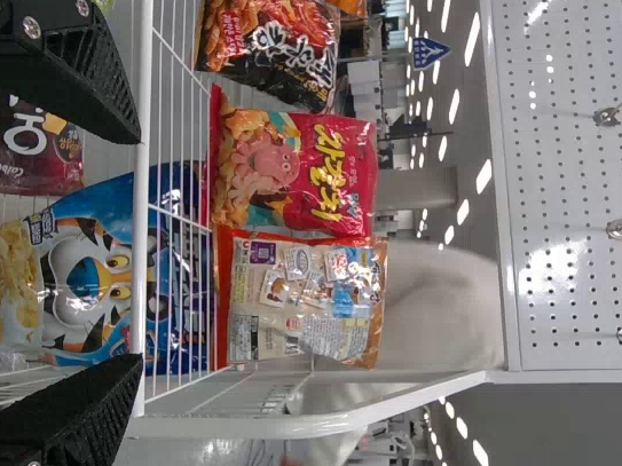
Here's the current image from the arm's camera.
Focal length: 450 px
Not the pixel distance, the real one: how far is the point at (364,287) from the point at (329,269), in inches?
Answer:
2.1
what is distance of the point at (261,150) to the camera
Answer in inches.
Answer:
21.0
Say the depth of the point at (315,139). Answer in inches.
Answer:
22.5
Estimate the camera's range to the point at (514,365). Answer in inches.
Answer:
21.3
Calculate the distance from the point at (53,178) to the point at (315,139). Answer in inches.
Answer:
13.6
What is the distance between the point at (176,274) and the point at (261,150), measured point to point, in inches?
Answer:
7.0
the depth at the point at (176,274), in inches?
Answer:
21.3
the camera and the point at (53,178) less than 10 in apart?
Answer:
No.
